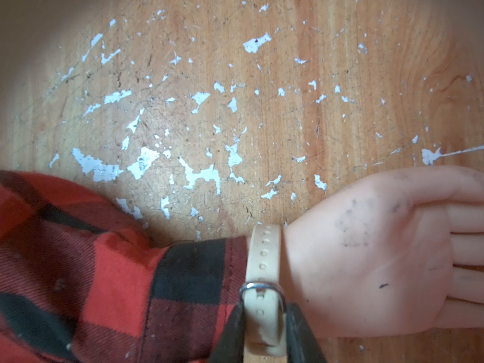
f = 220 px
Operator: Report fingertip-to-red sleeve at (100, 306) range.
Robot: 2.8 inches
Operator: Distance and direction, both horizontal and vertical, from the gripper's aim to the cream strap at (262, 292)?
Robot: left by 0.1 inches, up by 0.6 inches
